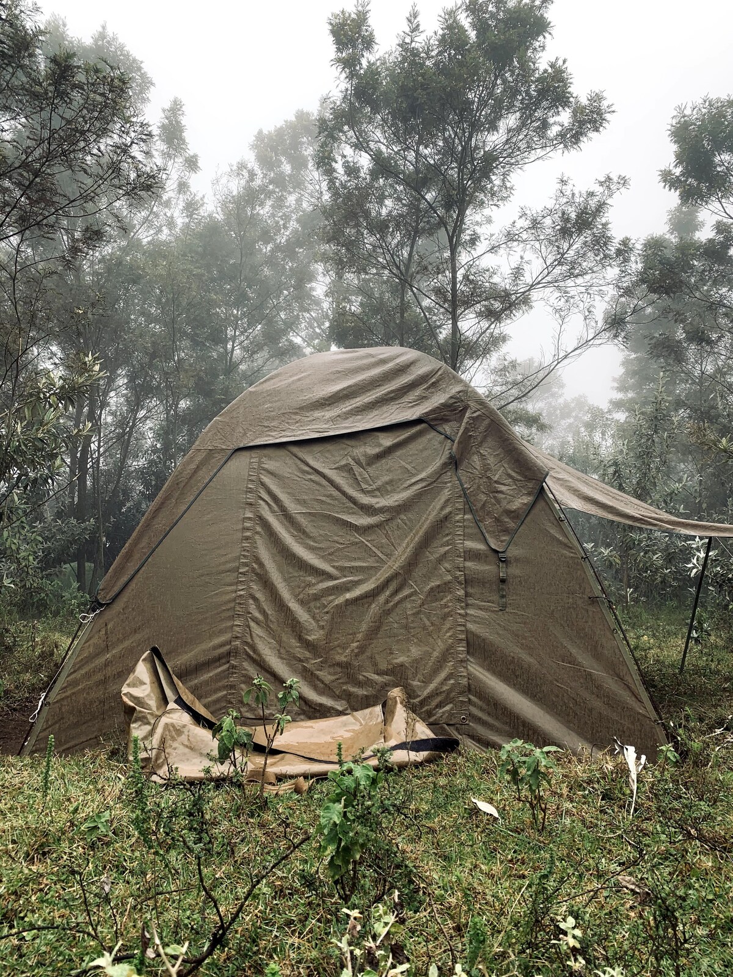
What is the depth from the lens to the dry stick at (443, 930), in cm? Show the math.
Edge pixels: (426, 889), (455, 962)
True span across the view ~ 17.8 cm
Span in the image = sqrt((455 - 426)**2 + (962 - 889)**2) = 79 px
Focal length ~ 550 px
Distance = focal length * true span / span in the image = 550 * 17.8 / 79 = 123.9 cm
